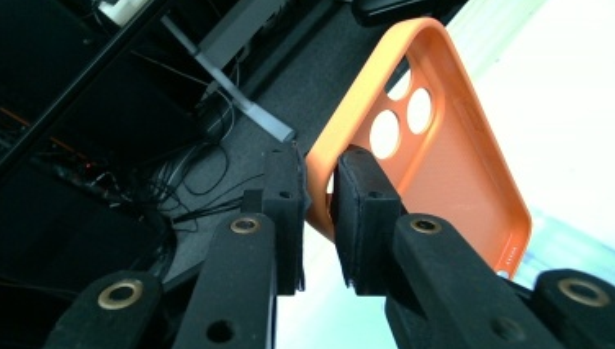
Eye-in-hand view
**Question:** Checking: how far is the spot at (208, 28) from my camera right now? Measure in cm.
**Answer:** 152.6 centimeters.

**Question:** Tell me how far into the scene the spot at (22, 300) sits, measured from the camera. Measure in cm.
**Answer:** 100.2 centimeters.

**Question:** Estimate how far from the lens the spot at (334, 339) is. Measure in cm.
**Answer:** 29.0 centimeters.

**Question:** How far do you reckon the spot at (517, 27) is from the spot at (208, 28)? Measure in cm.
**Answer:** 140.3 centimeters.

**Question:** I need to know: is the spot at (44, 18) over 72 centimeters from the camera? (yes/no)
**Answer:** Yes.

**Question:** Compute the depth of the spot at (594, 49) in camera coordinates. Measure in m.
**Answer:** 0.303 meters.

